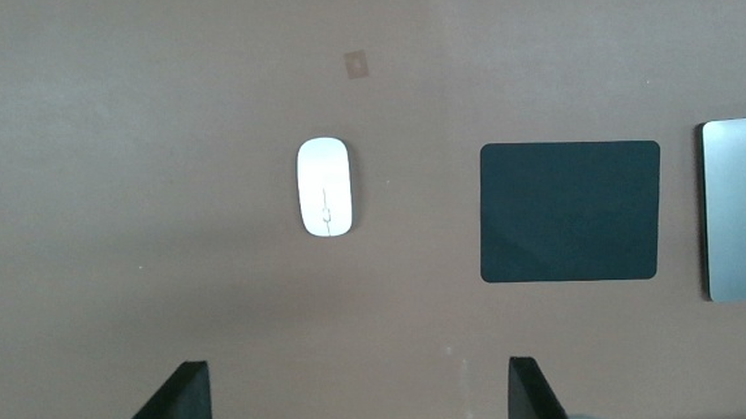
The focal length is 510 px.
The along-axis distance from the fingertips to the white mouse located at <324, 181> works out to 41 cm.
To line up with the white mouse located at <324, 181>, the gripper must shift left.
